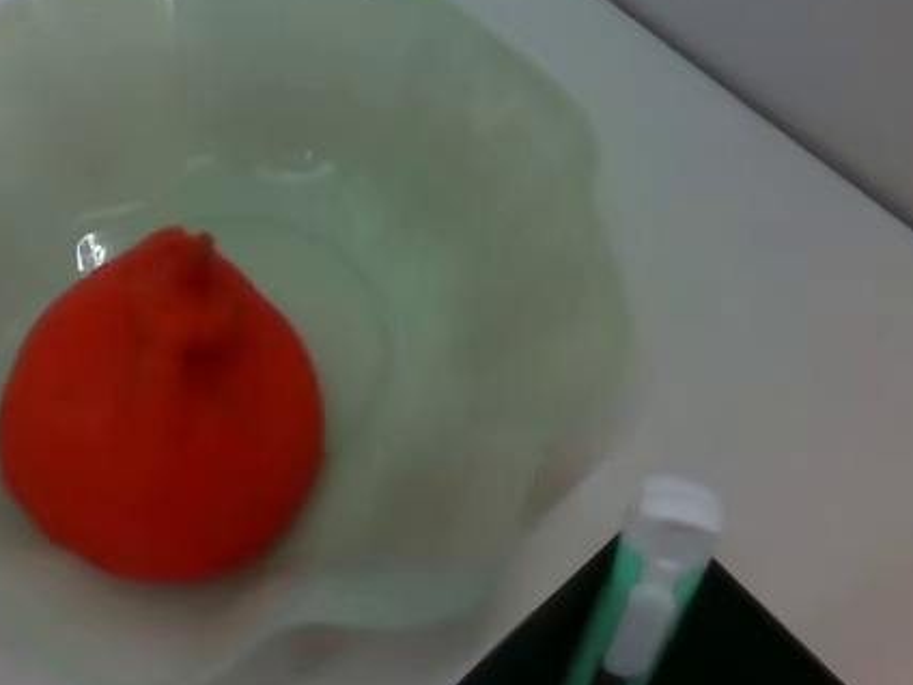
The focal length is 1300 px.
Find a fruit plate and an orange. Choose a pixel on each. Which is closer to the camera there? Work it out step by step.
Fruit plate: pixel (416, 50), depth: about 39.8 cm
Orange: pixel (162, 412), depth: about 30.9 cm
Compare the depths: 30.9 < 39.8
Closer to the camera: orange
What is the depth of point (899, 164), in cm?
40.7
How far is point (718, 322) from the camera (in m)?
0.397
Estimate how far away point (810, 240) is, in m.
0.415
